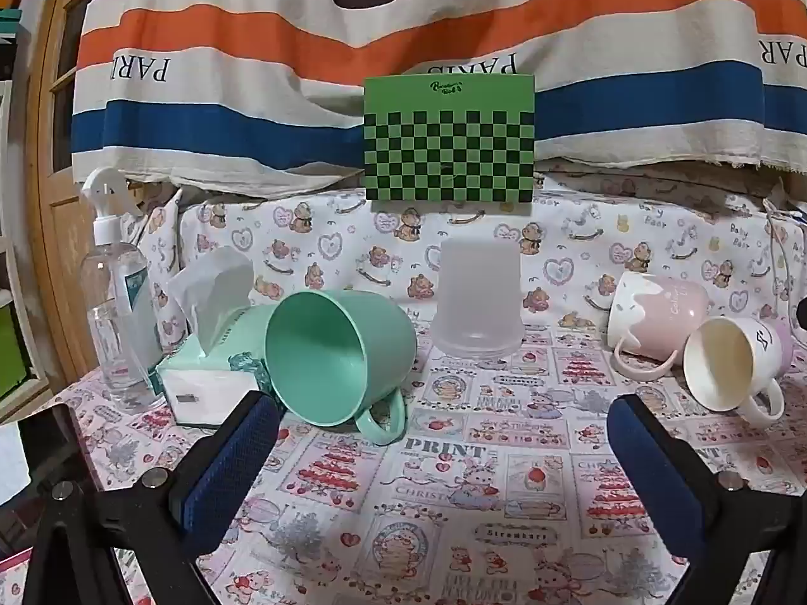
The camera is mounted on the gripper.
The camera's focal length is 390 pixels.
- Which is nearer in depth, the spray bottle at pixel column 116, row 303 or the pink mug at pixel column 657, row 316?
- The spray bottle is the nearer one.
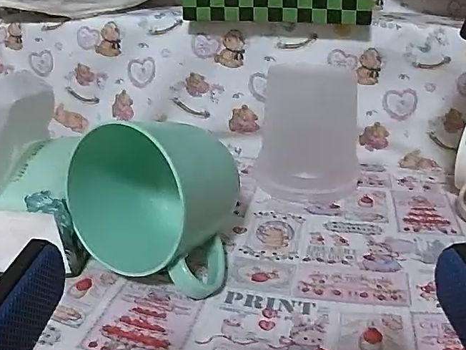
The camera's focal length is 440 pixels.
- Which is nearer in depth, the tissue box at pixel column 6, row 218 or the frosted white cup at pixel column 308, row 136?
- The tissue box is the nearer one.
